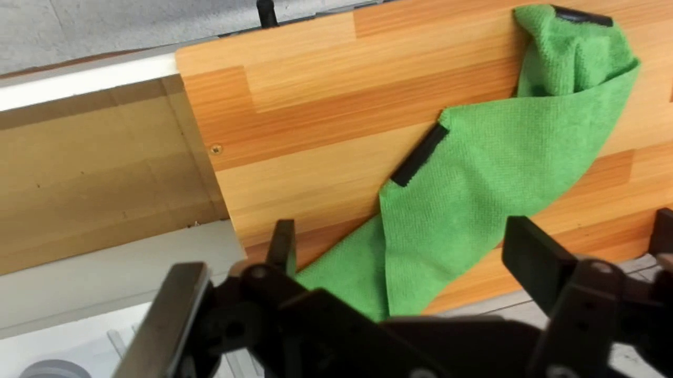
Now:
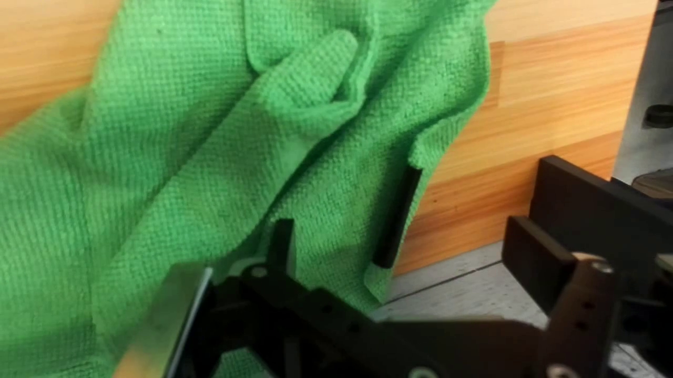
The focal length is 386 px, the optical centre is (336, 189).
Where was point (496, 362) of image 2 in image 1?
on the gripper
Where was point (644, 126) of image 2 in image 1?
out of view
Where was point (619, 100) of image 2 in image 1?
out of view
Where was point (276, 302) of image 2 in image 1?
on the gripper
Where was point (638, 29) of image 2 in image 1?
out of view
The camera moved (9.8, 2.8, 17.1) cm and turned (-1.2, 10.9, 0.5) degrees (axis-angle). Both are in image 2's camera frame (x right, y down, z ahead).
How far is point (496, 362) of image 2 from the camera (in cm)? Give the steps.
In image 1: it moves with the camera, so can't triangulate
Estimated depth ≈ 7.9 cm
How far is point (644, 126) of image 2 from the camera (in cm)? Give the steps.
In image 1: out of view, so can't triangulate
Estimated depth ≈ 100.5 cm
